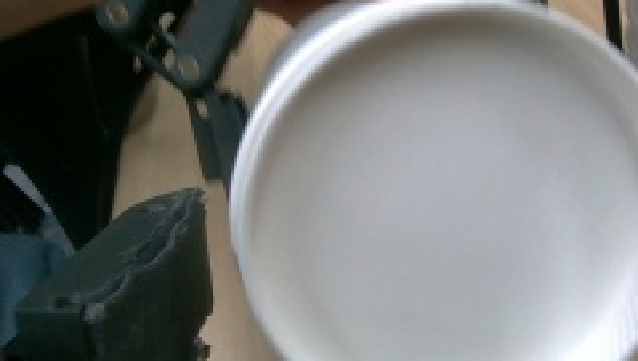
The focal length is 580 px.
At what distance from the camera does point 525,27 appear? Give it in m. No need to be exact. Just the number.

0.07

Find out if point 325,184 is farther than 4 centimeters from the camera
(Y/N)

Y

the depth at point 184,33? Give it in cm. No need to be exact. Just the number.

15

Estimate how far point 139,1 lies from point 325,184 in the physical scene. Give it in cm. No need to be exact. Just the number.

9

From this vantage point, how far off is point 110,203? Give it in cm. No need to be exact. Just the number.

41

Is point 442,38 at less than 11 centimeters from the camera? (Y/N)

Y

